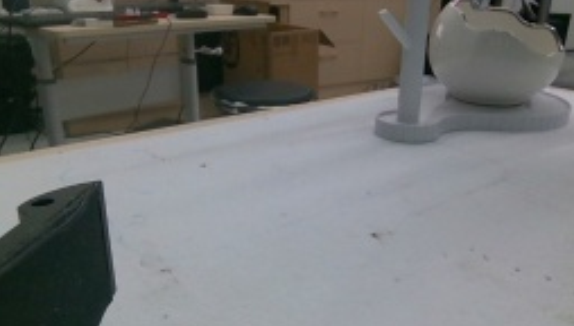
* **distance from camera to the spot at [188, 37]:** 6.7 feet
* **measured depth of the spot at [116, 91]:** 6.8 feet
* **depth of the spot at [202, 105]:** 8.2 feet
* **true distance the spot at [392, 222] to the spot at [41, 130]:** 8.8 feet
